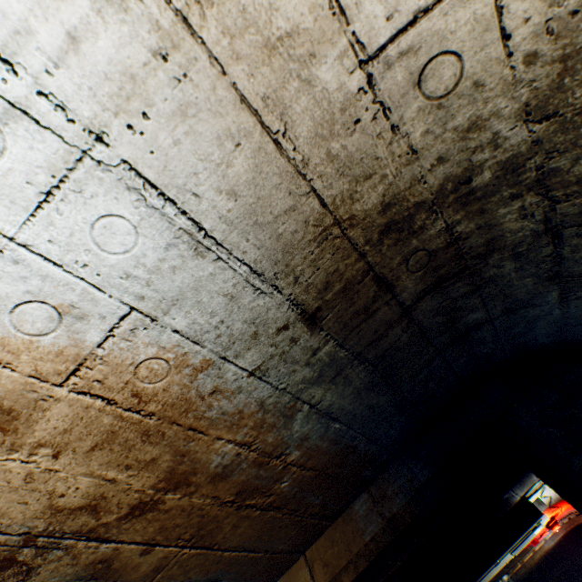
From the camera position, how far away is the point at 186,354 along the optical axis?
1053mm

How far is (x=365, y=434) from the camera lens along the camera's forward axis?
5.76ft

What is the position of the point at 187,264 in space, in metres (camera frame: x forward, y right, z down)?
(0.92, -0.33, -0.09)

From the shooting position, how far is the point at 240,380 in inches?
47.3

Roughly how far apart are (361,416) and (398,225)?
1104 millimetres

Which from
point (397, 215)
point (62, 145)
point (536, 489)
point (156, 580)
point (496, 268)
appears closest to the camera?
point (62, 145)

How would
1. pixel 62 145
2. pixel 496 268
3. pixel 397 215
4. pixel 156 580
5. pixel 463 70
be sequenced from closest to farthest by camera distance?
pixel 62 145 → pixel 463 70 → pixel 397 215 → pixel 496 268 → pixel 156 580

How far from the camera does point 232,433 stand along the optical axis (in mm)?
1307

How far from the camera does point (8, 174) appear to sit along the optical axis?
0.68 meters

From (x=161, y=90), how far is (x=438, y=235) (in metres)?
1.08

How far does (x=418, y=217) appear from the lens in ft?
3.72

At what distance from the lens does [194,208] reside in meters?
0.87

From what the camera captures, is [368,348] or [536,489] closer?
[368,348]

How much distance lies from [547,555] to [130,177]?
1281cm

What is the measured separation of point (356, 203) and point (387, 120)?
0.87 ft

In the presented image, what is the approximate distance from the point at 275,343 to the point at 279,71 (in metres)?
0.91

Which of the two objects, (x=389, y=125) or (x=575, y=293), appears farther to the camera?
(x=575, y=293)

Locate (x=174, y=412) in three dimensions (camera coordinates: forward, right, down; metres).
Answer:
(1.13, -0.46, 0.47)

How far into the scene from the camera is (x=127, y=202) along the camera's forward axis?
2.60ft

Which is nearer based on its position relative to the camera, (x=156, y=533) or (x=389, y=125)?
(x=389, y=125)

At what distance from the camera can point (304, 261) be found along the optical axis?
1087mm

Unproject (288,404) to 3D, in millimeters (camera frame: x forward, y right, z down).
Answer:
(1377, -11, 536)

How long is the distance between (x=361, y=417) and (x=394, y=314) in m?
0.68
